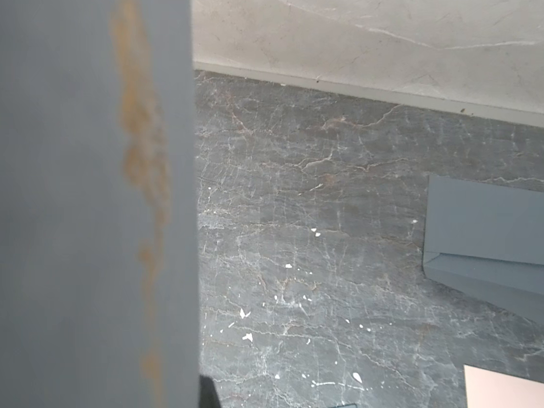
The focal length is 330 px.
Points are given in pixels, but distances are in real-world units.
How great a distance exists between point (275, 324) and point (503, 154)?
0.330 metres

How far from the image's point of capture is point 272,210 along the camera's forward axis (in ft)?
1.428

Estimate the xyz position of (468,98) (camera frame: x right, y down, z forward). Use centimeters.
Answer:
(25.2, -13.1, 51.0)

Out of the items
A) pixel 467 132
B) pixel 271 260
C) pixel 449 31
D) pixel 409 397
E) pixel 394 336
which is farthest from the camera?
pixel 467 132

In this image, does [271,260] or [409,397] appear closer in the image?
[409,397]

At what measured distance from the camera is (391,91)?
51.5cm

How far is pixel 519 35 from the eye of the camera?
0.430 meters

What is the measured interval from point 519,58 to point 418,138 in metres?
0.124

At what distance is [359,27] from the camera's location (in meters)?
0.466

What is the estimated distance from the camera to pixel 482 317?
0.378 meters

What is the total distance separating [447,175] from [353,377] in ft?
0.820

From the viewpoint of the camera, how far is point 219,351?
0.361 metres

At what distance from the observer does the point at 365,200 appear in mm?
437

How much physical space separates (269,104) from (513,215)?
318 mm

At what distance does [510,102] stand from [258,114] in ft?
1.048

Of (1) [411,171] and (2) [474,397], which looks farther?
(1) [411,171]

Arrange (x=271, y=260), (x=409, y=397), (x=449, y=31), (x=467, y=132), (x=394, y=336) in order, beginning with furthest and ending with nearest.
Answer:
1. (x=467, y=132)
2. (x=449, y=31)
3. (x=271, y=260)
4. (x=394, y=336)
5. (x=409, y=397)

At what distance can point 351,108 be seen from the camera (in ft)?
1.656

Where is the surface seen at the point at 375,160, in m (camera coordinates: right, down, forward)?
(0.126, -0.052, 0.463)

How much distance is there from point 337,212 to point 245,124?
0.604ft

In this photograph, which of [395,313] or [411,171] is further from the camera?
[411,171]

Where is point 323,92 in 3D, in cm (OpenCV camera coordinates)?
(6.9, -15.6, 52.1)

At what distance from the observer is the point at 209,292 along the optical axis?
39.0 centimetres
